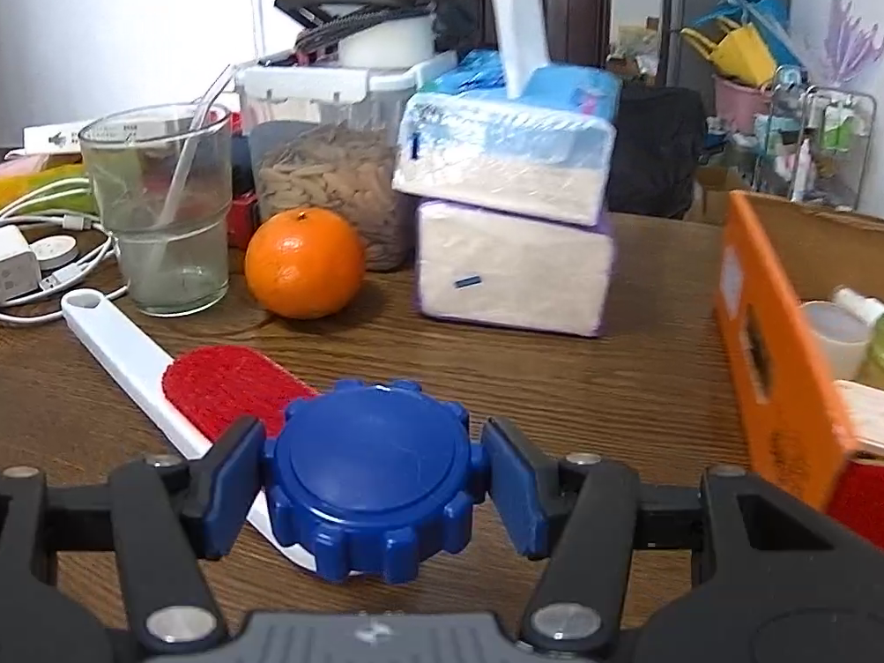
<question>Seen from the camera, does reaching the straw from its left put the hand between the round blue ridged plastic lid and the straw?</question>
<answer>no</answer>
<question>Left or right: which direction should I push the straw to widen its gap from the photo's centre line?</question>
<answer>left</answer>
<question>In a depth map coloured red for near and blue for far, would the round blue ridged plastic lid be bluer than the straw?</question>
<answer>no</answer>
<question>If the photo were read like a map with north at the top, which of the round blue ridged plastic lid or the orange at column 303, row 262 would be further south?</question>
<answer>the round blue ridged plastic lid</answer>
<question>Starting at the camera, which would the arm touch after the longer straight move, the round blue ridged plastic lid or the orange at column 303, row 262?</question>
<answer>the orange</answer>
